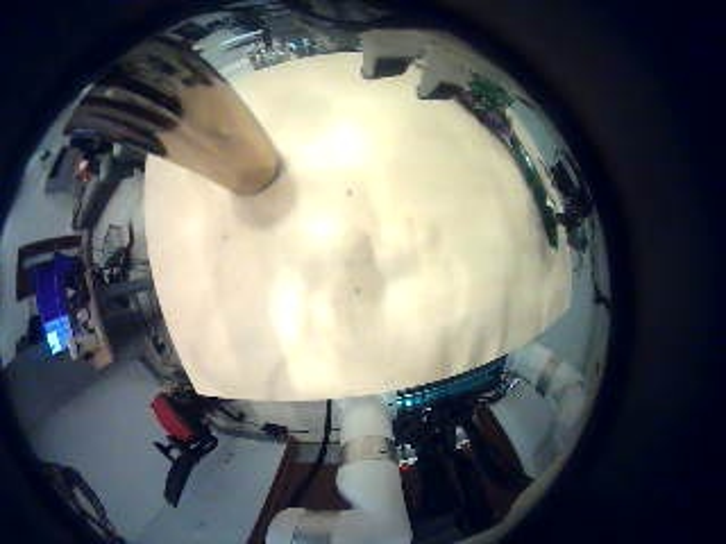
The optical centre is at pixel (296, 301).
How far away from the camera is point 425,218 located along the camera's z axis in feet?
0.59

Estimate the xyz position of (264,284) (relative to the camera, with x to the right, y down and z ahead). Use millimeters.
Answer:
(-51, -26, 254)

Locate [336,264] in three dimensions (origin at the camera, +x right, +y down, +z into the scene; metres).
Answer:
(0.053, -0.051, 0.222)

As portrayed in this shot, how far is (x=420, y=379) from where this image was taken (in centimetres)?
22.5

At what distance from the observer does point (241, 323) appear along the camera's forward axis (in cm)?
28.0

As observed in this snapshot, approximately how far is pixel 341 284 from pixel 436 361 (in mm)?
201

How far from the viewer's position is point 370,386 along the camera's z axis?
0.812 ft

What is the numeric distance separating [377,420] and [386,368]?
95 mm

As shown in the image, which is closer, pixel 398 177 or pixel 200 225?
pixel 398 177

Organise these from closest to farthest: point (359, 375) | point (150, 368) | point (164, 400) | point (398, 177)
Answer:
point (398, 177), point (359, 375), point (164, 400), point (150, 368)

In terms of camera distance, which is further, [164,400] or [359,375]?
[164,400]

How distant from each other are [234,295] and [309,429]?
149.2cm

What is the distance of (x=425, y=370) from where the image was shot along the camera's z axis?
221 millimetres

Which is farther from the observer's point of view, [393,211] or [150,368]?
[150,368]

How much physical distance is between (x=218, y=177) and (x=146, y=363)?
2.53 meters

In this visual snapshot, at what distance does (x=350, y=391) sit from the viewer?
0.26 meters

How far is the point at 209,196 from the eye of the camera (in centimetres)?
24.3

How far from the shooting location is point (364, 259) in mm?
212

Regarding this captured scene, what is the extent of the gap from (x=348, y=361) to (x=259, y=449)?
1723 mm

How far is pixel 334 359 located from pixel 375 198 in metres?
0.24

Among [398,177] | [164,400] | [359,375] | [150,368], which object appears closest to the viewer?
[398,177]

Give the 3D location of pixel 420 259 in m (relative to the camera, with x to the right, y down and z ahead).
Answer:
(0.166, -0.057, 0.194)

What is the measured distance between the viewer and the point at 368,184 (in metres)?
0.19
